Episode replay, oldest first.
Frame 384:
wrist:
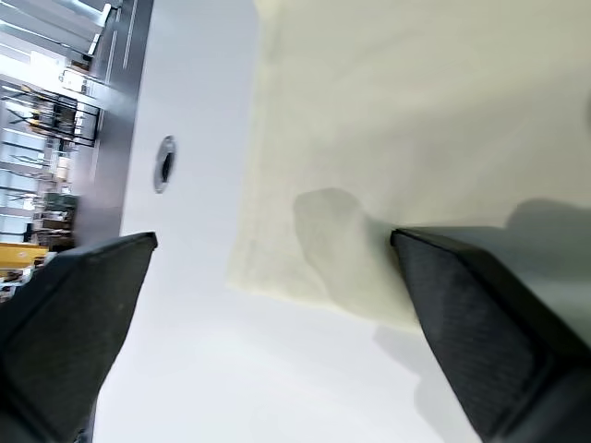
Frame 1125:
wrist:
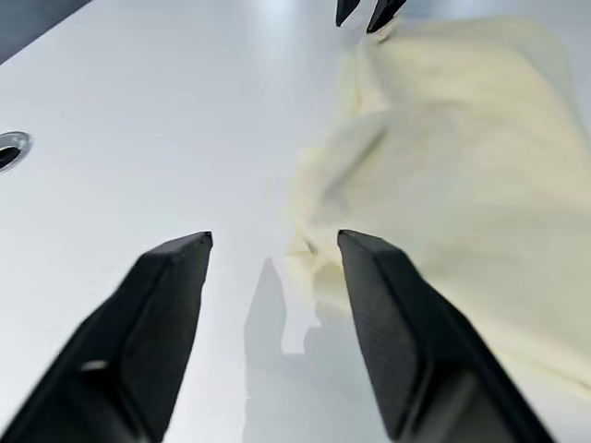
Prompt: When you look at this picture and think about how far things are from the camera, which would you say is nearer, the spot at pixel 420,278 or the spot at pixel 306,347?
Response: the spot at pixel 420,278

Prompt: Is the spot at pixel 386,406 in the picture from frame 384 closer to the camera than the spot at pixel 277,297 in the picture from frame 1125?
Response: yes

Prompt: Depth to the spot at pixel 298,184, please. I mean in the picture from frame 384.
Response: 14.9 cm

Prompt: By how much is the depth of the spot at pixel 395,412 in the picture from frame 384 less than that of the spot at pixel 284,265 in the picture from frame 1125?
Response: 7.4 cm

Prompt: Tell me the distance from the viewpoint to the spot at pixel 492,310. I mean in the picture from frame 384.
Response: 5.3 cm

